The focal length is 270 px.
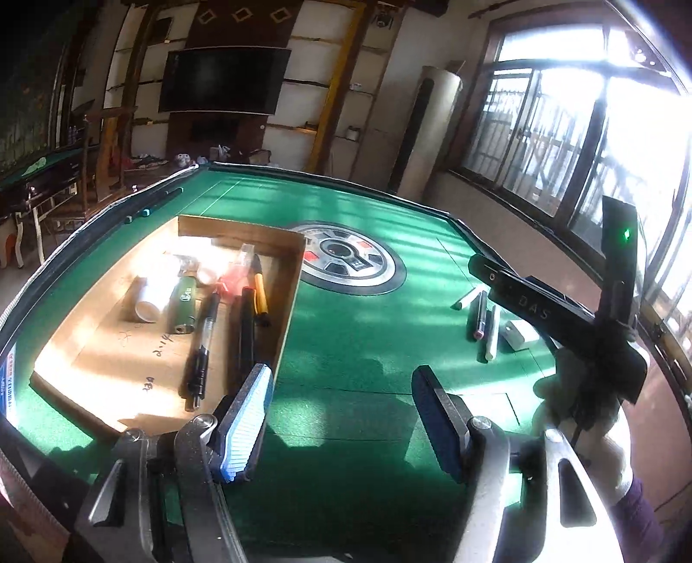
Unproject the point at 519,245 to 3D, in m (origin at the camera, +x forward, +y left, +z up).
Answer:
(1.193, -0.969, 0.294)

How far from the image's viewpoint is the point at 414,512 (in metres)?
0.148

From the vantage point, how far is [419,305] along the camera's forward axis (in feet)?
1.215

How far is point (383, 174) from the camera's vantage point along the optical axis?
2241 millimetres

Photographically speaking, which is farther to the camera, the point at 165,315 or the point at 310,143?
the point at 310,143

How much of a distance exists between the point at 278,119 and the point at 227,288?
8.051ft

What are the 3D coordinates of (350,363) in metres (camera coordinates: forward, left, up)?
(0.257, -0.008, -0.063)

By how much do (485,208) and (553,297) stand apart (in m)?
1.713

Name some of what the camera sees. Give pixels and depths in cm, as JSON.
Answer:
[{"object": "white tube", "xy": [151, 298], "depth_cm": 20.1}, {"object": "black pen", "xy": [203, 341], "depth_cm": 21.1}, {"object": "shallow cardboard box", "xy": [242, 228], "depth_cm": 34.9}, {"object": "round control panel", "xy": [346, 259], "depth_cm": 41.9}, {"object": "green table", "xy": [358, 338], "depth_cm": 28.8}, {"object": "green lighter", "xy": [184, 305], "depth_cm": 23.0}]

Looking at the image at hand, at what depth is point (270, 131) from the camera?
6.870 feet

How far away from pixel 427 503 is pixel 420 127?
7.572 ft

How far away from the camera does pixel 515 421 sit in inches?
9.29

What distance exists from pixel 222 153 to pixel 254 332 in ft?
8.298

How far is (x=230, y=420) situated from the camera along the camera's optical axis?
76 mm

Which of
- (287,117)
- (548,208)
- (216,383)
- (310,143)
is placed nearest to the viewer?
(216,383)

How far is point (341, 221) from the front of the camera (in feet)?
1.795

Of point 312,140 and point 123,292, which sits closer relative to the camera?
point 123,292

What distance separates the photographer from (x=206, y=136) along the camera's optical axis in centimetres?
198.7
